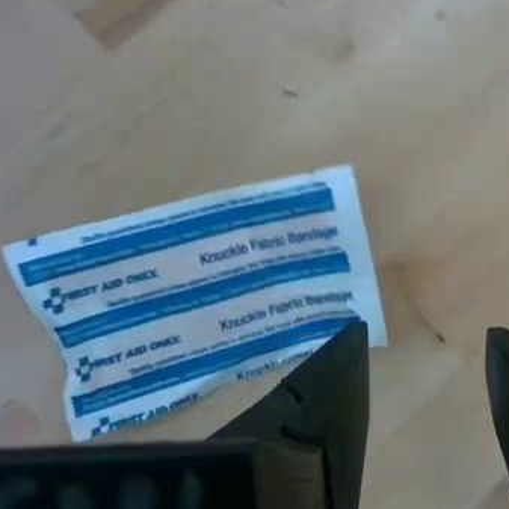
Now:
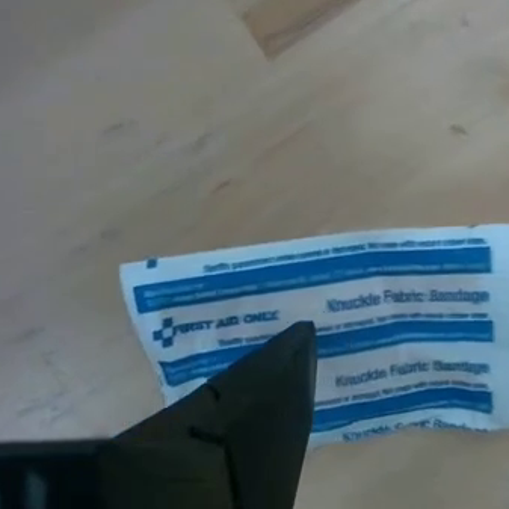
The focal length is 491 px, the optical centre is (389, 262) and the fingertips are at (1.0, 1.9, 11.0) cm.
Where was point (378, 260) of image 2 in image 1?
[239, 214]
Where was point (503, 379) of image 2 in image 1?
[365, 303]
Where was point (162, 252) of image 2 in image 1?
[41, 230]
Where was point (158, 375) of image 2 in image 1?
[54, 341]
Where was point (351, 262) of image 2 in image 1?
[216, 218]
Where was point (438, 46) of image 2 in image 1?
[260, 23]
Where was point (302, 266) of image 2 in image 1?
[172, 227]
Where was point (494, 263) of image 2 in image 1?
[336, 201]
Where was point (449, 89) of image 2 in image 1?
[276, 60]
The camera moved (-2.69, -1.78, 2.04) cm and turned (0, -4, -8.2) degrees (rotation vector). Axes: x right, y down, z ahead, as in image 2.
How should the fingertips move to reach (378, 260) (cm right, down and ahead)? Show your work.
Same point in image 1: (239, 214)
Lens distortion: small
With the camera's turn undone = (239, 214) rotated by (0, 4, 8.2) degrees = (284, 197)
Shift in x = 284 - 378 = -94 px
Pixels from centre = 284 - 389 = -105 px
Depth = (focal length * move right - pixels from centre * move ahead) / shift = (491 * (-2.69) - (-105) * 2.04) / (-94) = (-1320.79 - (-214.2)) / (-94) = -1106.59 / (-94) = 11.8 cm
Right of the camera = (x - centre x) * depth / focal length = (378 - 389) * 11.8 / 491 = -0.3 cm
Down from the camera = (y - centre y) * depth / focal length = (260 - 262) * 11.8 / 491 = 0.0 cm
From the fingertips = (right, down, depth) - fingertips = (-0.3, 0.0, 11.8) - (1.0, 1.9, 11.0) = (-1.3, -1.9, 0.8) cm
Between the fingers? maybe
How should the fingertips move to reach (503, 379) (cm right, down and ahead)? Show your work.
Same point in image 1: (365, 303)
Lens distortion: small
With the camera's turn undone = (365, 303) rotated by (0, 4, 8.2) degrees = (394, 302)
Shift in x = 394 - 503 = -109 px
Pixels from centre = 394 - 389 = 5 px
Depth = (focal length * move right - pixels from centre * move ahead) / shift = (491 * (-2.69) - 5 * 2.04) / (-109) = (-1320.79 - 10.2) / (-109) = -1330.99 / (-109) = 12.2 cm
Right of the camera = (x - centre x) * depth / focal length = (503 - 389) * 12.2 / 491 = 2.8 cm
Down from the camera = (y - centre y) * depth / focal length = (379 - 262) * 12.2 / 491 = 2.9 cm
From the fingertips = (right, down, depth) - fingertips = (2.8, 2.9, 12.2) - (1.0, 1.9, 11.0) = (1.8, 1.0, 1.2) cm
Between the fingers? maybe
